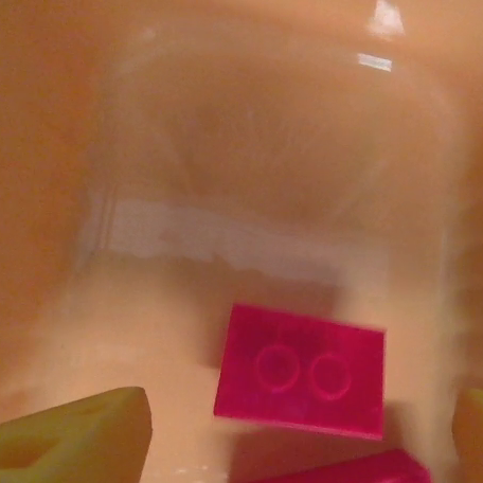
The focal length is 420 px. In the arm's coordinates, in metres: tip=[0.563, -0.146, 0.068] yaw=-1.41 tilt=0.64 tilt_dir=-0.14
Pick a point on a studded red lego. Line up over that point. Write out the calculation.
Studded red lego: at (305, 373)
Spot straight below the gripper: (281, 389)
Gap right in the image ≈ 0.008 m
Gap up in the image ≈ 0.004 m
Image right, in the arm's axes = (cos(yaw), sin(yaw)) = (cos(-1.41), sin(-1.41)) = (0.160, -0.987)
Image up, in the arm's axes = (-sin(yaw), cos(yaw)) = (0.987, 0.160)
Move = gap right × image right + gap up × image up = 0.008 × (0.160, -0.987) + 0.004 × (0.987, 0.160) = (0.005, -0.007) m
Target = tip + move = (0.563, -0.146) + (0.005, -0.007) = (0.568, -0.153) m
Distance to move = √(0.005² + (-0.007)²) = 0.009 m
Lined up before moving (within 0.02 m)? 0.009 < 0.02, so yes
